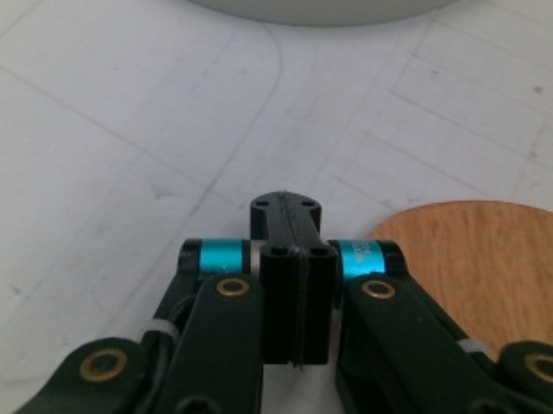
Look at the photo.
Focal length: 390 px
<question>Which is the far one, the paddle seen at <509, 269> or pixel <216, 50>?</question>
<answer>pixel <216, 50></answer>
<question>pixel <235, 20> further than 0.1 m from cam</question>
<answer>yep</answer>
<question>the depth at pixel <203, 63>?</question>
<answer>13.5 cm</answer>
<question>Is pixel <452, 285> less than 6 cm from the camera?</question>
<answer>nope</answer>
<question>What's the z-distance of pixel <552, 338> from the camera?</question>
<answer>9.7 cm</answer>
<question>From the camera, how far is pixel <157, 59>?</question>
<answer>13.4 cm</answer>
